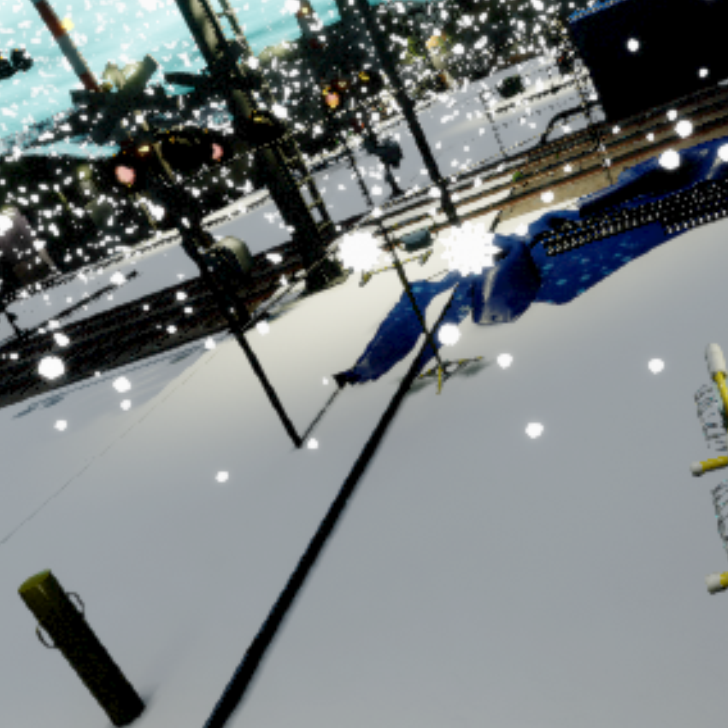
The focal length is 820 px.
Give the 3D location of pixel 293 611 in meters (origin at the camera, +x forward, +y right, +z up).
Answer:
(6.50, -0.47, -1.88)

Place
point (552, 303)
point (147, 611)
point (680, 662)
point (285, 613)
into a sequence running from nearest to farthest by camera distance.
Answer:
point (680, 662), point (285, 613), point (147, 611), point (552, 303)

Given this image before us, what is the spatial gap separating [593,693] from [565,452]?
2.73 metres

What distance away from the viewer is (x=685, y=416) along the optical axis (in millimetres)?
6324

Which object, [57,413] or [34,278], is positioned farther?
[34,278]

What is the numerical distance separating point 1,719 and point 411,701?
11.6 feet

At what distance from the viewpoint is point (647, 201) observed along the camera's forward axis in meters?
12.4

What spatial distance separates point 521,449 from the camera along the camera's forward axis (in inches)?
281

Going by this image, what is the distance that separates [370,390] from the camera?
9967mm

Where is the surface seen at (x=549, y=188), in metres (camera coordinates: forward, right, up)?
(16.71, 3.96, 3.68)

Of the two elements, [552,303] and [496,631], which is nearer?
[496,631]

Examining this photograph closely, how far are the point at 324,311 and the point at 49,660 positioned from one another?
8708 mm

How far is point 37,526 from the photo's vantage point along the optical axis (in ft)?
35.6

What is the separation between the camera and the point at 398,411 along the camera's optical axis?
30.8ft

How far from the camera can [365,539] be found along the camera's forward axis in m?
6.99

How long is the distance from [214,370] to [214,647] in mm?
8620

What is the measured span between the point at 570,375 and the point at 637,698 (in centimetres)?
441

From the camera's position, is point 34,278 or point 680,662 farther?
point 34,278

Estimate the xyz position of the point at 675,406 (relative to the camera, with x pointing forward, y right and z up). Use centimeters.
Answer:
(655, 264, -36)

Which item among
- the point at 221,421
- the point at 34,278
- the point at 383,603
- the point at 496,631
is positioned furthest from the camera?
the point at 34,278

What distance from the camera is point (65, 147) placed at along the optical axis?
5844cm

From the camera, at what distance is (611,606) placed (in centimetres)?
476

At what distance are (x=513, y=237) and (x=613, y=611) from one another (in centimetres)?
1002
